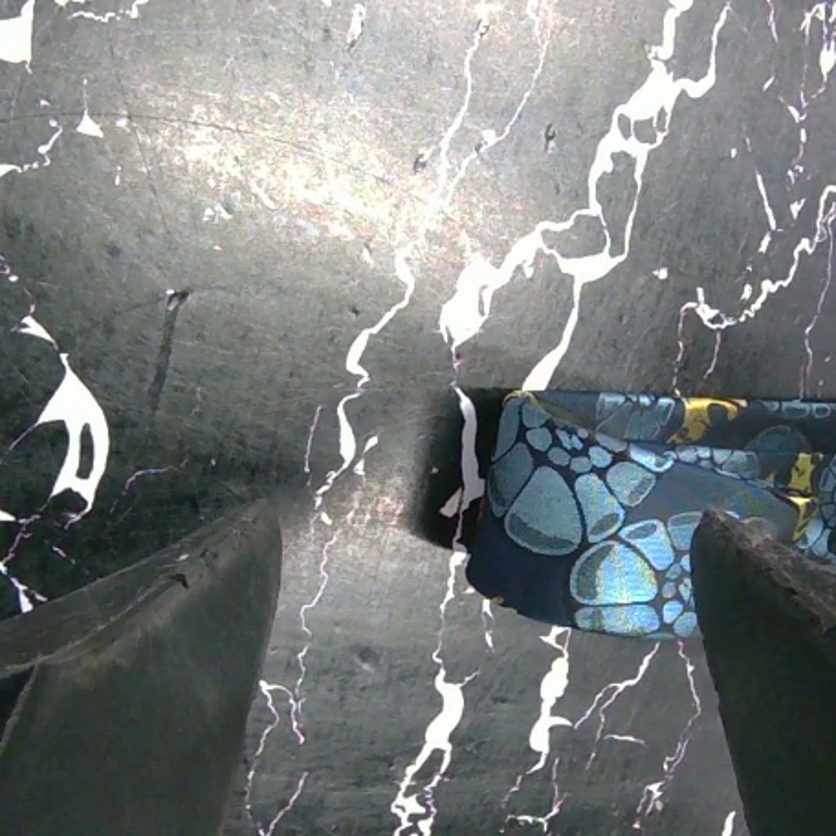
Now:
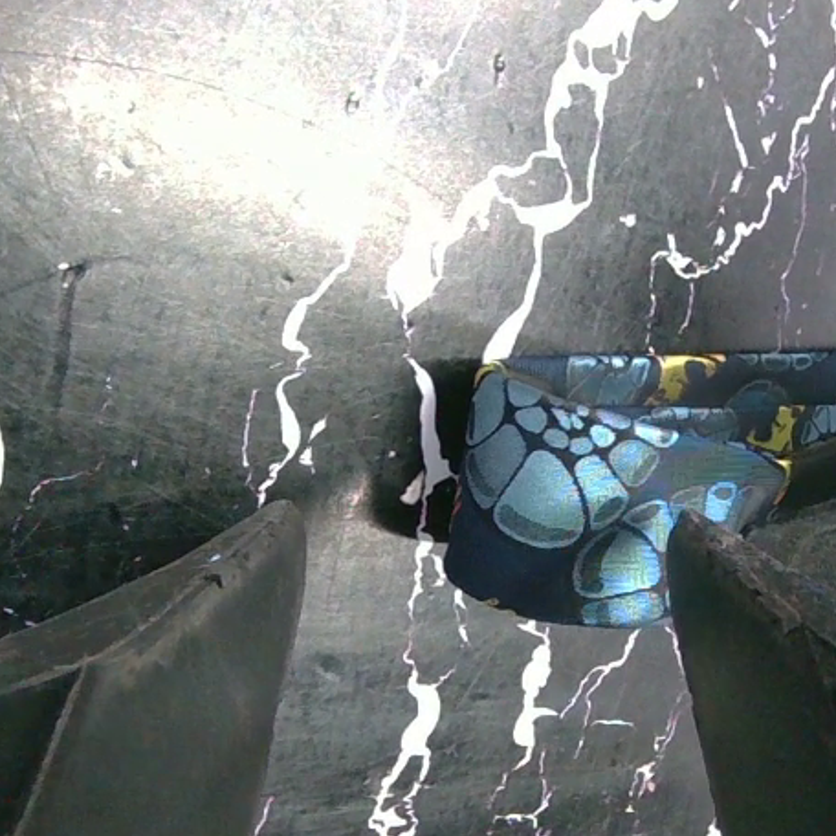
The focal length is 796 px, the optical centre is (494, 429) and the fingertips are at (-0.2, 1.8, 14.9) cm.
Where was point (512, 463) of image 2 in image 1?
[521, 477]
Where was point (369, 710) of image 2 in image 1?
[399, 701]
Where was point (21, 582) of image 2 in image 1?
[112, 557]
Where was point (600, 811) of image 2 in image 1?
[608, 823]
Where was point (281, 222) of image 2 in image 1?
[352, 263]
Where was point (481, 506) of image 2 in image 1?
[495, 515]
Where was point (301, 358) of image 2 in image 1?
[361, 380]
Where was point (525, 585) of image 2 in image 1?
[528, 588]
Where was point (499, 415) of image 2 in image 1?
[514, 434]
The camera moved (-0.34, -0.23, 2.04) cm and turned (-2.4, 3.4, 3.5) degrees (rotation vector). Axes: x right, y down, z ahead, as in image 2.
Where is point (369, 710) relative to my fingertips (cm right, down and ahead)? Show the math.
Match in image 1: (399, 701)
Lens distortion: small
With the camera's turn undone = (399, 701) rotated by (2.4, -3.4, -3.5) degrees = (368, 673)
Parallax in y = 673 - 710 = -37 px
Pixels from centre = 673 - 429 = 244 px
Depth = (focal length × move down - pixels from centre × move ahead) / parallax = (796 × (-0.23) - 244 × 2.04) / (-37) = (-183.08 - 497.76) / (-37) = -680.84 / (-37) = 18.4 cm
Right of the camera = (x - centre x) × depth / focal length = (369 - 494) × 18.4 / 796 = -2.9 cm
Down from the camera = (y - centre y) × depth / focal length = (710 - 429) × 18.4 / 796 = 6.5 cm
From the fingertips = (right, down, depth) - fingertips = (-2.9, 6.5, 18.4) - (-0.2, 1.8, 14.9) = (-2.7, 4.7, 3.5) cm
Between the fingers? no
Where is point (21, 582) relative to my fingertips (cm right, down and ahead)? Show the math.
Match in image 1: (112, 557)
Lens distortion: small
With the camera's turn undone = (112, 557) rotated by (2.4, -3.4, -3.5) degrees = (63, 551)
Parallax in x = 63 - 21 = 42 px
Pixels from centre = 63 - 494 = -431 px
Depth = (focal length × move right - pixels from centre × move ahead) / parallax = (796 × (-0.34) - (-431) × 2.04) / 42 = (-270.64 - (-879.24)) / 42 = 608.6 / 42 = 14.5 cm
Right of the camera = (x - centre x) × depth / focal length = (21 - 494) × 14.5 / 796 = -8.6 cm
Down from the camera = (y - centre y) × depth / focal length = (582 - 429) × 14.5 / 796 = 2.8 cm
From the fingertips = (right, down, depth) - fingertips = (-8.6, 2.8, 14.5) - (-0.2, 1.8, 14.9) = (-8.4, 1.0, -0.4) cm
Between the fingers? no
